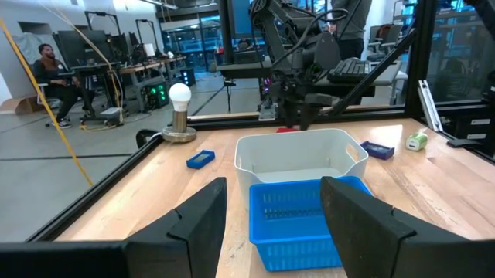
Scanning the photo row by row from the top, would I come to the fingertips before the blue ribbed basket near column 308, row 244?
Yes.

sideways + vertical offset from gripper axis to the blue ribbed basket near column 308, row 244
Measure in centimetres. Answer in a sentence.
It needs 4.9cm to the right and 12.8cm down.

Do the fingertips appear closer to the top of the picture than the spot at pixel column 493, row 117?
No.

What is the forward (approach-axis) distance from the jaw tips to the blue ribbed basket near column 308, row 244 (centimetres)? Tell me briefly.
Estimated 10.5cm.

